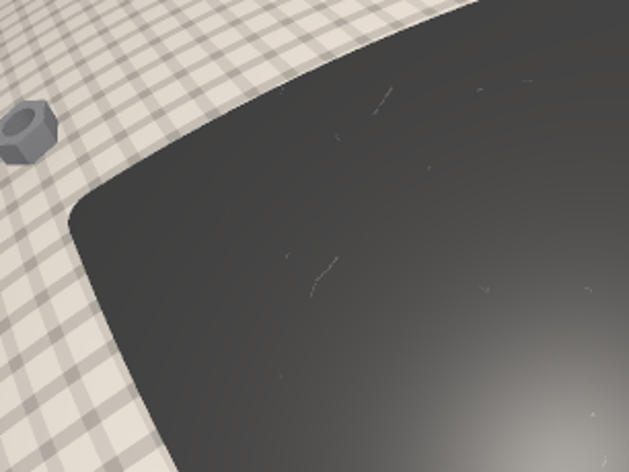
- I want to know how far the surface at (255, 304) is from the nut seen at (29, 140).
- About 12.9 cm apart.
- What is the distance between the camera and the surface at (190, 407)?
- Roughly 16.2 cm from the viewpoint.
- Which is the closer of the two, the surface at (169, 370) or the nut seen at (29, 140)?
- It looks like the surface at (169, 370) is nearer.
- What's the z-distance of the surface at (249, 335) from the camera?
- About 17.2 cm.
